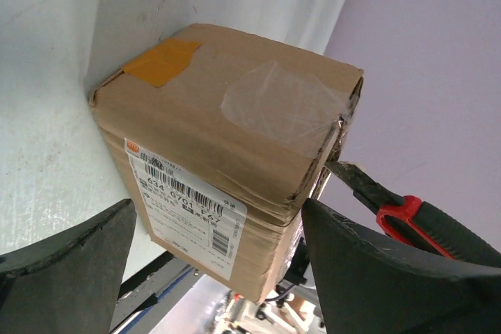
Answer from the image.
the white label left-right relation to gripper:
left
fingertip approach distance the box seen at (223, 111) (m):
0.029
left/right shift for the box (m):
right: 0.003
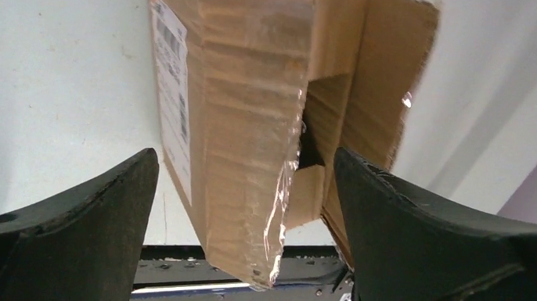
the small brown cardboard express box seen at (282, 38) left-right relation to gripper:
right
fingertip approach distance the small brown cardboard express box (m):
0.029
